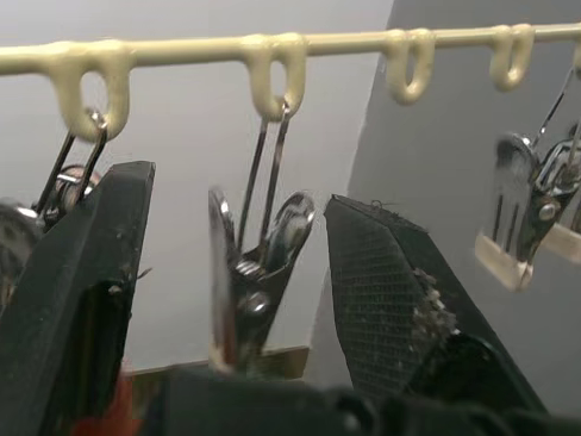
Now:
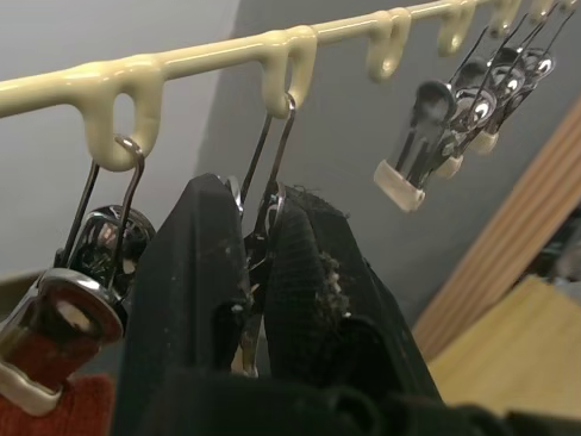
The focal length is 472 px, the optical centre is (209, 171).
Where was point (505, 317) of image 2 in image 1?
out of view
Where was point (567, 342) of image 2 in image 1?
out of view
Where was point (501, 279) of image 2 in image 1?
out of view
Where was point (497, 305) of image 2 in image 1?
out of view
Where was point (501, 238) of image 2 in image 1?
out of view
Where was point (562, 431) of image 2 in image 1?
on the gripper
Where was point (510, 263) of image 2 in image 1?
out of view
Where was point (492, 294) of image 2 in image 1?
out of view
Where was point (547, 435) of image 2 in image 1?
on the gripper
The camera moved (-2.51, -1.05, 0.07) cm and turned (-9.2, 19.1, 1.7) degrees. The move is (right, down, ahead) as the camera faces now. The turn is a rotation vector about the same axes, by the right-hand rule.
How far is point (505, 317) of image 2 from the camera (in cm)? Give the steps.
In image 1: out of view, so can't triangulate
Depth by eye ≈ 40.2 cm
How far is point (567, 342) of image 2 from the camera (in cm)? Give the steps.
In image 1: out of view, so can't triangulate
Depth by eye ≈ 37.6 cm
